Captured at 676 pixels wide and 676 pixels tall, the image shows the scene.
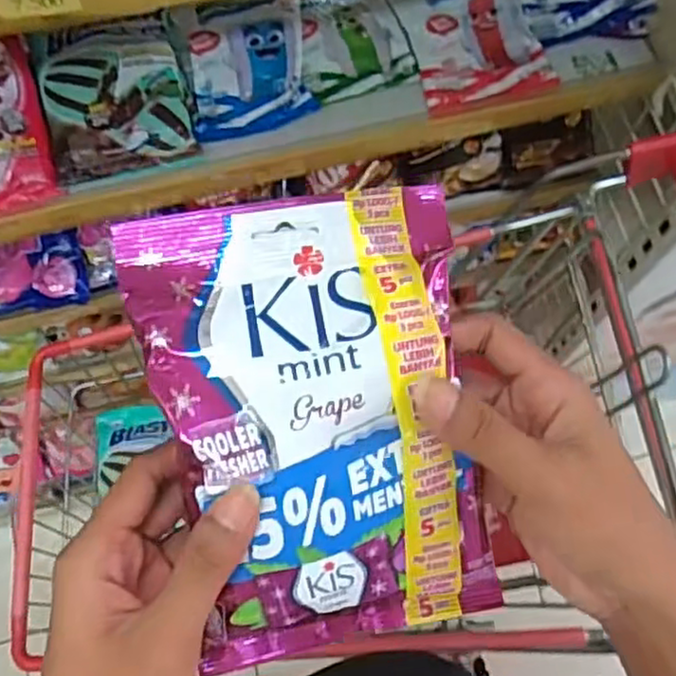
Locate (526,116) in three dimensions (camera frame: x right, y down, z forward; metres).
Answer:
(0.205, -0.241, 0.758)

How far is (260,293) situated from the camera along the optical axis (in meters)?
0.280

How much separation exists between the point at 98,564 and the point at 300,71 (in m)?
0.569

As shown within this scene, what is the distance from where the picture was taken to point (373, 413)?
276 millimetres

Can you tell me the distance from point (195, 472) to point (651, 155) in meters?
0.537

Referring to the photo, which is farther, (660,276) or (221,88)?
(660,276)

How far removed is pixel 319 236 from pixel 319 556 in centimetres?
12.9

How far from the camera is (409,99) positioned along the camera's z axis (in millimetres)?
723

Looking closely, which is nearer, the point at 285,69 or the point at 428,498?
the point at 428,498

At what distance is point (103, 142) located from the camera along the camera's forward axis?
0.666 metres

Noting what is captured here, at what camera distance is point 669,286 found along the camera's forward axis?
2.743 ft

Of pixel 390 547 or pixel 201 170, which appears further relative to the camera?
pixel 201 170

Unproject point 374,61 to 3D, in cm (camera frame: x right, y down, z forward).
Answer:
(3.8, -28.7, 72.4)

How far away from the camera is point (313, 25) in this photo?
2.395ft

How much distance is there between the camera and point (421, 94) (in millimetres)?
721

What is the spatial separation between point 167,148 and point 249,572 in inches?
19.61

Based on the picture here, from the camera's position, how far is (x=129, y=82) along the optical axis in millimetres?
683

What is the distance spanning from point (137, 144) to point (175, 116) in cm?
4.5

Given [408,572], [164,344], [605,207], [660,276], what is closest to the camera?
[164,344]

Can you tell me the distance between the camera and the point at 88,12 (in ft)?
1.542

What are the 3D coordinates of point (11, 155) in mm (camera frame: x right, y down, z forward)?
(-301, -168, 654)

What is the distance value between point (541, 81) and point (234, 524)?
0.620 m

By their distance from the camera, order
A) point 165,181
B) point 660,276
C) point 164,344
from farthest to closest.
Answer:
point 660,276 → point 165,181 → point 164,344
